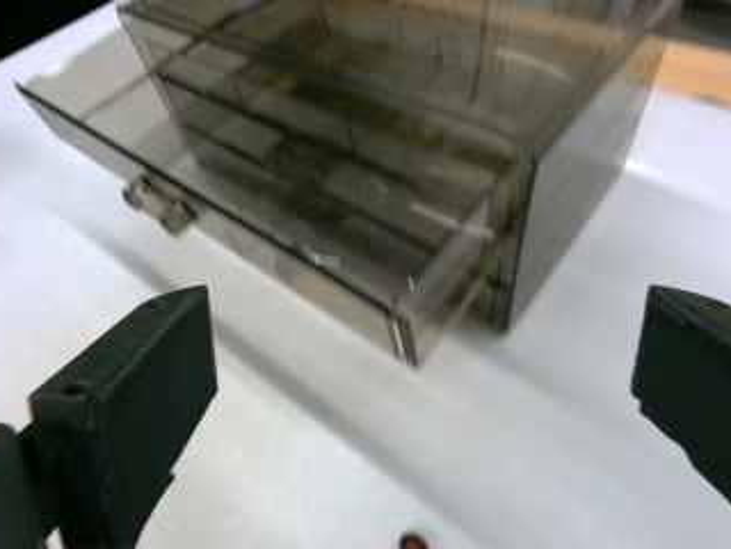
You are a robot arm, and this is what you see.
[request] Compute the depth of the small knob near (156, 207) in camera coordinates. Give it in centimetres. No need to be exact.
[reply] Depth: 18cm.
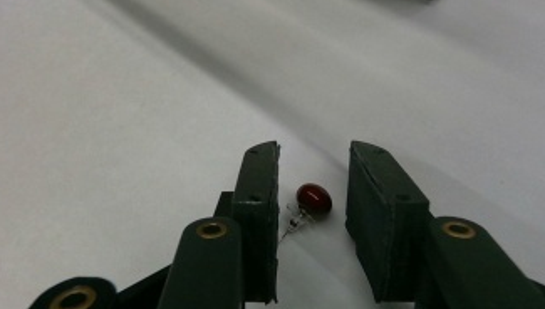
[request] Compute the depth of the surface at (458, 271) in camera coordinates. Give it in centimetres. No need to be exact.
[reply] Depth: 6cm.
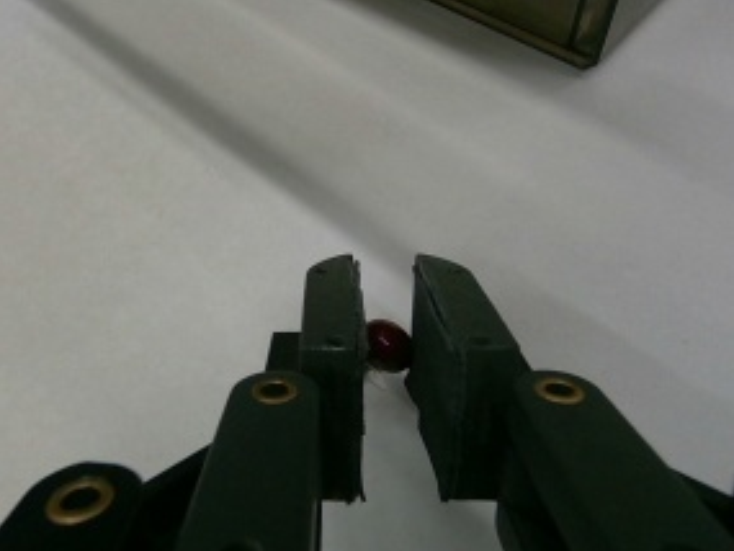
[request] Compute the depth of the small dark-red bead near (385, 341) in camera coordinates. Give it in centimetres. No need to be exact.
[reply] Depth: 9cm.
